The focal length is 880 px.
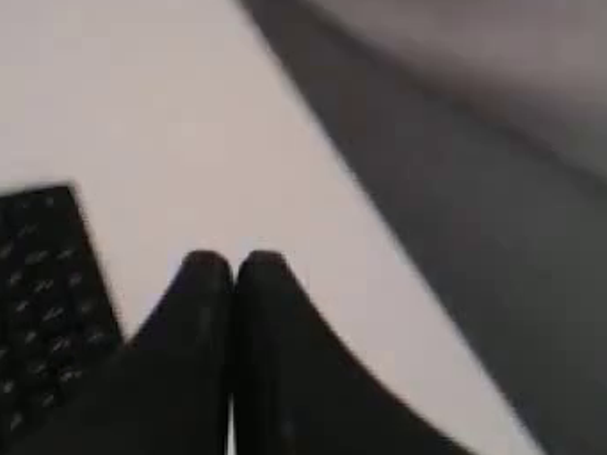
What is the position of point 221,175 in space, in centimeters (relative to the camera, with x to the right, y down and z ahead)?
(-5.7, -3.6, 60.7)

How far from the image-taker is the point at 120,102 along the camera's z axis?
0.605m

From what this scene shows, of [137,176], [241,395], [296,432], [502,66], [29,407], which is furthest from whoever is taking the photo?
[502,66]

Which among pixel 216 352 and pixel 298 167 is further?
pixel 298 167

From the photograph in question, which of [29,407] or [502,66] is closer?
[29,407]

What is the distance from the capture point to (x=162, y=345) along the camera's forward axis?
0.089 meters

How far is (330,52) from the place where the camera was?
926 mm

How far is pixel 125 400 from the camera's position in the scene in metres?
0.078

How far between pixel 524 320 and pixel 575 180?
159 mm

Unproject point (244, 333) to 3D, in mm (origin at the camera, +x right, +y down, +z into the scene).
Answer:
(-6, 11, 96)

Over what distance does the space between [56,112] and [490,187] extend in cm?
45.2

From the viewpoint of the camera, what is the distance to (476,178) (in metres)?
0.872

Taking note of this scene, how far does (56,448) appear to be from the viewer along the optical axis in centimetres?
6.8

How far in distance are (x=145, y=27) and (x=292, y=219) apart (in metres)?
0.188

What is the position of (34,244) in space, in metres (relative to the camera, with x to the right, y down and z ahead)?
(-0.161, 0.011, 0.521)

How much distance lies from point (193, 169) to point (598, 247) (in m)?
0.405

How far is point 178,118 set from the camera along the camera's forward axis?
2.027 feet

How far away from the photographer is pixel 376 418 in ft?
0.253

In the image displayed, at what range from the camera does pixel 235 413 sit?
107 millimetres

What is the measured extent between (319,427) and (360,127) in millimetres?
875

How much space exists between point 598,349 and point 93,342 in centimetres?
52.4

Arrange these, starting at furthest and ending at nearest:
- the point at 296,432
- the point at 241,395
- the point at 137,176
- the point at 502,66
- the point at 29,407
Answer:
the point at 502,66, the point at 137,176, the point at 29,407, the point at 241,395, the point at 296,432

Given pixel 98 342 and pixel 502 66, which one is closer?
pixel 98 342
